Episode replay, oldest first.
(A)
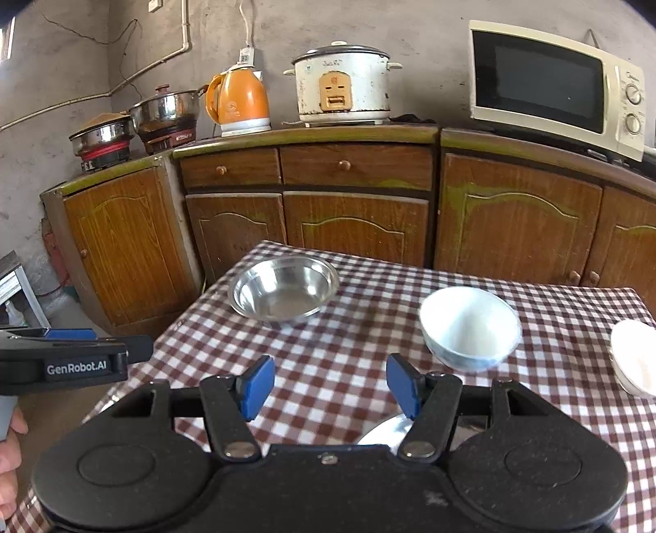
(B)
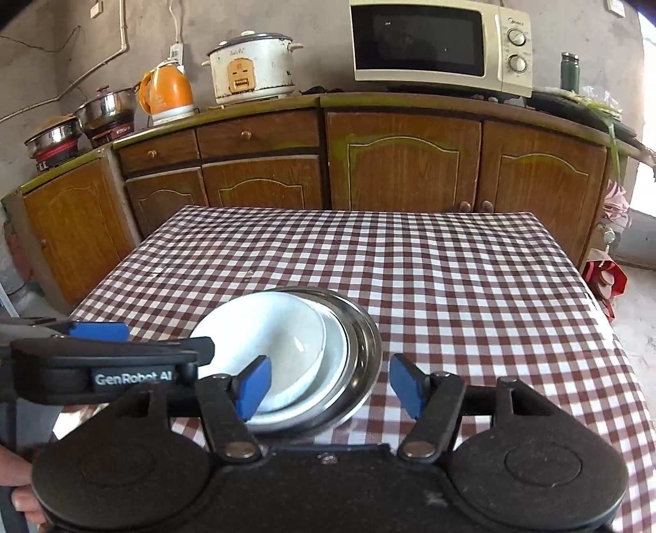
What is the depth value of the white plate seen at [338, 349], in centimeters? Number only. 27.3
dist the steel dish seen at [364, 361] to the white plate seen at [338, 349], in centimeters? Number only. 3.8
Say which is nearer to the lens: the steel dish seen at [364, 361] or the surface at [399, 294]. steel dish seen at [364, 361]
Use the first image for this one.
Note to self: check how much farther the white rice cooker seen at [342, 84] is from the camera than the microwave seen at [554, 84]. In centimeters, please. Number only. 23.6
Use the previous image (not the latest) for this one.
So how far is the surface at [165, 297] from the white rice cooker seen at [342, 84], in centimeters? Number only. 93.5
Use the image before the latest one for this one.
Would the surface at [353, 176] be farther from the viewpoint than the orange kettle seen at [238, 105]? no
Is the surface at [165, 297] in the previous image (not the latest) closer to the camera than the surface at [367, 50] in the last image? no
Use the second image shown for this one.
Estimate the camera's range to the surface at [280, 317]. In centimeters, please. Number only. 30.5
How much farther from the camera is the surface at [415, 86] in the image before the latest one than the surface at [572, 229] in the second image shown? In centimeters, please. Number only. 24.2
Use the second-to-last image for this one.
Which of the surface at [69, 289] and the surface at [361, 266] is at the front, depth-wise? surface at [361, 266]
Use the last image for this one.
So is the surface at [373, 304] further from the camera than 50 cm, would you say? no
